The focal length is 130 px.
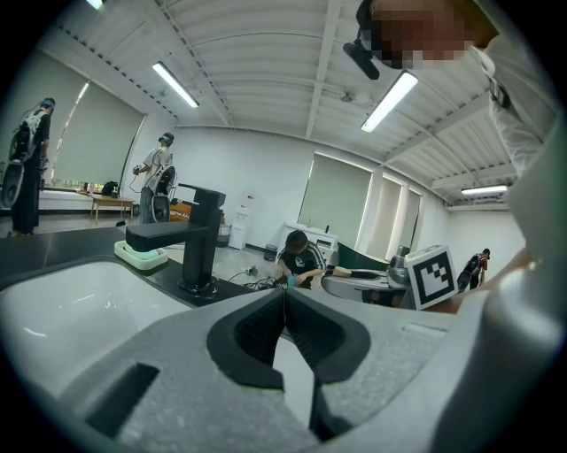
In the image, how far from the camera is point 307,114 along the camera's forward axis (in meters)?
2.161

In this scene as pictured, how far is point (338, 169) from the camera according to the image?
117.89 inches

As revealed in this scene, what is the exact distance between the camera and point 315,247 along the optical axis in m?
1.663

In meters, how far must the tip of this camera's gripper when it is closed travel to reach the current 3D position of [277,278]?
1.971

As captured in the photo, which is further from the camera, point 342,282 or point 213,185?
point 213,185

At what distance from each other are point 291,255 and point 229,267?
940 mm

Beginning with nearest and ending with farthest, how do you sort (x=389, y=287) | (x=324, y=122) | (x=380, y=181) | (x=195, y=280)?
(x=389, y=287), (x=195, y=280), (x=324, y=122), (x=380, y=181)

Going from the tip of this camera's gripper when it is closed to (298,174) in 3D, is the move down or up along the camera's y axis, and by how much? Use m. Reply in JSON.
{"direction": "up", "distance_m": 1.184}

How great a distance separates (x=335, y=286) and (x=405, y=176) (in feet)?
14.633

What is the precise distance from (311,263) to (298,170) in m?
2.198

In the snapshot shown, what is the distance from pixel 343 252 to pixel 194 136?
4821mm

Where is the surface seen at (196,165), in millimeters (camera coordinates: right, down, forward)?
(-2333, -1524, 3001)

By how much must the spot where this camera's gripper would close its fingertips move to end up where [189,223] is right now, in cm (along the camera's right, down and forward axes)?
(-15.9, -5.3, 7.6)

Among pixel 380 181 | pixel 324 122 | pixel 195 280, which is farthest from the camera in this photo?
pixel 380 181

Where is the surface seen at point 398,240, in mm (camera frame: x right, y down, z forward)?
(3008, 449, 2904)

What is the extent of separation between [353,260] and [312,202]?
155.1 centimetres

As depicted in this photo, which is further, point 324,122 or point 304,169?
point 304,169

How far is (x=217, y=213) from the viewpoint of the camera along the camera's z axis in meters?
0.219

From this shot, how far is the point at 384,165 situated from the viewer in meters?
2.662

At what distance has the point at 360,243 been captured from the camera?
9.884 ft

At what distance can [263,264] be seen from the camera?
7.625ft

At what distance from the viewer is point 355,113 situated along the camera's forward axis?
1765 mm

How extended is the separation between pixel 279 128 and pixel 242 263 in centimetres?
297.1

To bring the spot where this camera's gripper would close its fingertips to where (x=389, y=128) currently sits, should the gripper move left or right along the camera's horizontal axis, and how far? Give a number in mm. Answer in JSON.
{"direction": "right", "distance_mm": 1908}

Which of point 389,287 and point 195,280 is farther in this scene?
point 195,280

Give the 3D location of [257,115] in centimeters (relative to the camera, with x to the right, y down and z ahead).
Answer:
(-60.9, -242.6, 248.7)

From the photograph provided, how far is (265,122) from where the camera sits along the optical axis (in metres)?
2.693
